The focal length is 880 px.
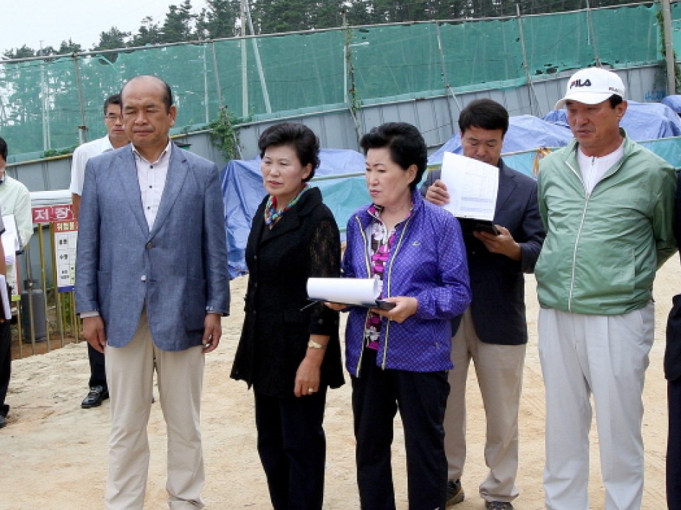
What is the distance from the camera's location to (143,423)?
3.88 metres

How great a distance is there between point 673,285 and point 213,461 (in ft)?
19.2

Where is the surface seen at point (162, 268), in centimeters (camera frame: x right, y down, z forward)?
(-76, 6, 376)

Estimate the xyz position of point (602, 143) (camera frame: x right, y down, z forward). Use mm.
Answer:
(1028, -436, 3426)

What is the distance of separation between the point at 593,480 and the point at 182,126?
39.7 ft

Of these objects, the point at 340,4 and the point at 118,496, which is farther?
the point at 340,4

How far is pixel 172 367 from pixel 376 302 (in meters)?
1.15

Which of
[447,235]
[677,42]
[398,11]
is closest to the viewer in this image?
[447,235]

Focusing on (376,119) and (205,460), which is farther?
(376,119)

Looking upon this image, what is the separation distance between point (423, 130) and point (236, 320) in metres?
12.2

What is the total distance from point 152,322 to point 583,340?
1.79 m

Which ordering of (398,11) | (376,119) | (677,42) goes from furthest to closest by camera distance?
(398,11)
(677,42)
(376,119)

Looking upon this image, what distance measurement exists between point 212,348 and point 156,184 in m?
0.76

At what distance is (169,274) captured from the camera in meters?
3.76

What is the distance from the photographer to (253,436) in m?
5.32

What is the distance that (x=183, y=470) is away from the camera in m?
3.93

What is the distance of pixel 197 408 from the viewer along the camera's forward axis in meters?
3.97

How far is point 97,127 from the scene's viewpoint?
533 inches

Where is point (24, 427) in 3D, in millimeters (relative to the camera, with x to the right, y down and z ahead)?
(-2020, 1106, 5623)

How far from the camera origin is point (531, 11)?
48396 mm

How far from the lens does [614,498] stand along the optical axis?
3.37 meters

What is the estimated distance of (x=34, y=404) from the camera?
613 cm

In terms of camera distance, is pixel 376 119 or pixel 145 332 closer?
pixel 145 332
